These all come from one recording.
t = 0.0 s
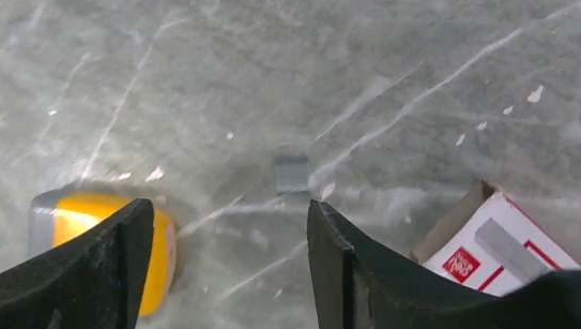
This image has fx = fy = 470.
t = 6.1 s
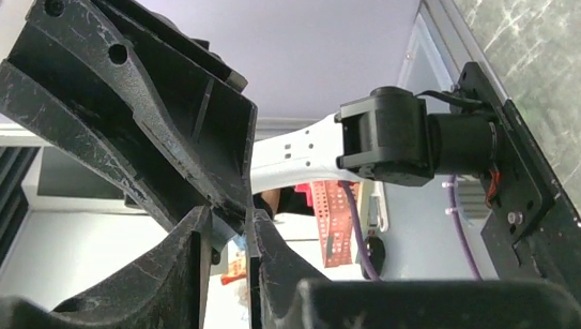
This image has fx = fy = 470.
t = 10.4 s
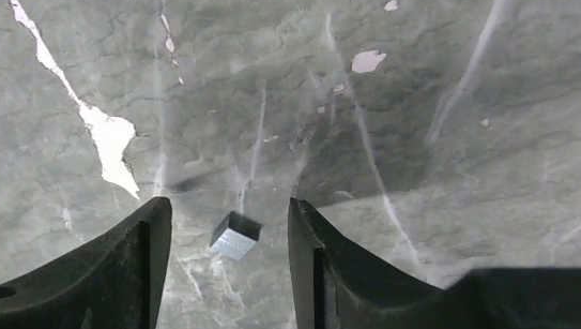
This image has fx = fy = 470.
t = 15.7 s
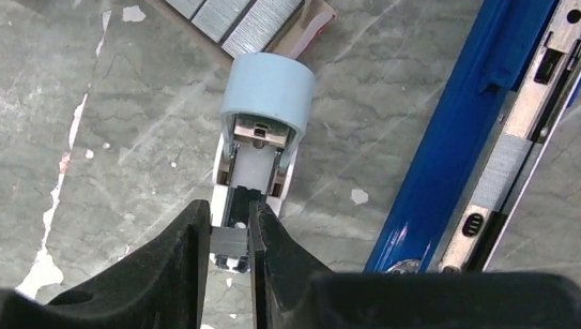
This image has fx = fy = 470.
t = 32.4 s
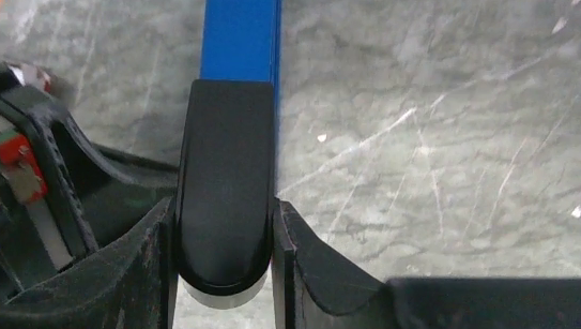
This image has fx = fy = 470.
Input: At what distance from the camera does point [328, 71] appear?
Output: around 0.227 m
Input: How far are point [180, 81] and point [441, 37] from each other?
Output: around 0.126 m
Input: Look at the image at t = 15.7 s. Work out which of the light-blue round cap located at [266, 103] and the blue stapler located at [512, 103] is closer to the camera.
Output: the light-blue round cap
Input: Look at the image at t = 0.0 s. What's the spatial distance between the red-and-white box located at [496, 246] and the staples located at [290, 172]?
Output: around 0.076 m
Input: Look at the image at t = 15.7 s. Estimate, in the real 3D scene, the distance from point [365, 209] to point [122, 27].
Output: around 0.120 m
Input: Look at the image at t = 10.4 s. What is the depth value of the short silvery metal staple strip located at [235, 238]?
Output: around 0.163 m
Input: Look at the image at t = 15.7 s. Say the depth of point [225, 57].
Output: around 0.168 m
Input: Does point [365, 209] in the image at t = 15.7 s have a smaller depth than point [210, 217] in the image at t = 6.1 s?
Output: no
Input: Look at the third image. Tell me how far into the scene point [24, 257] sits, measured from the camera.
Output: around 0.184 m
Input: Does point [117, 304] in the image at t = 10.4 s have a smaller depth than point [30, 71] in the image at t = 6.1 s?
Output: yes
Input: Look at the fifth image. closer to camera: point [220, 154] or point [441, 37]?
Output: point [220, 154]
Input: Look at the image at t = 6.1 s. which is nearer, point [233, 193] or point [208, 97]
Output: point [233, 193]
